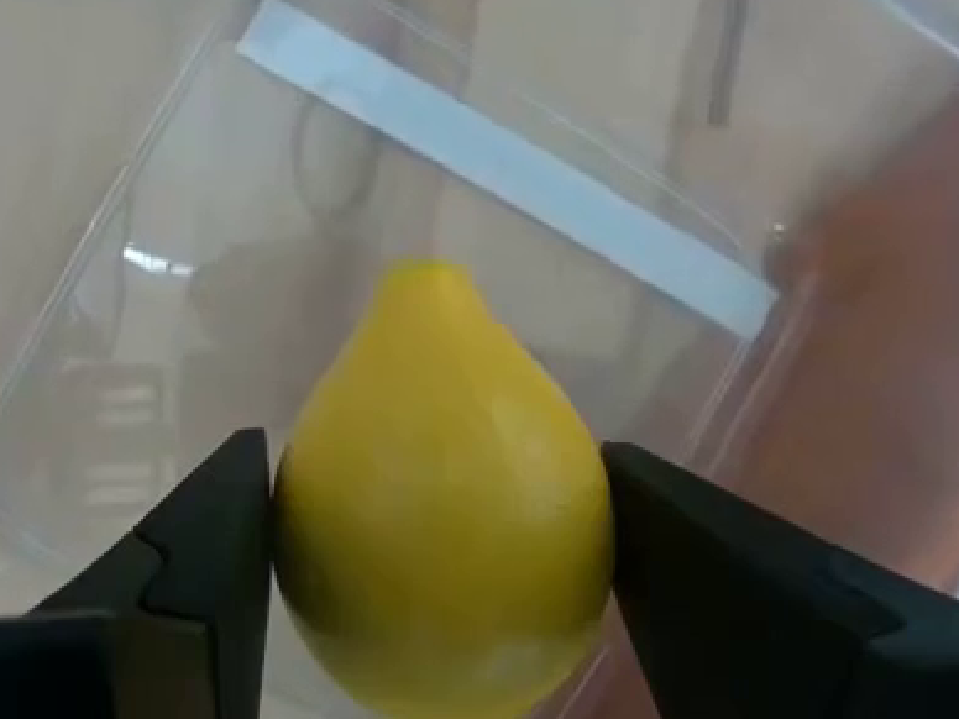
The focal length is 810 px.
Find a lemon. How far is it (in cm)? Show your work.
Position in the image: (441, 492)
Opposite edges: (317, 386), (576, 665)
Size in the image = √((576 − 317)² + (665 − 386)²) = 381 px
Actual size ≈ 4.4 cm
Depth = focal length × actual size ÷ size in the image = 810 × 4.4 ÷ 381 = 9.4 cm
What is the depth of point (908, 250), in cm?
16.3
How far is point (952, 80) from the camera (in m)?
0.166
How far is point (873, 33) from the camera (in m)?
0.164
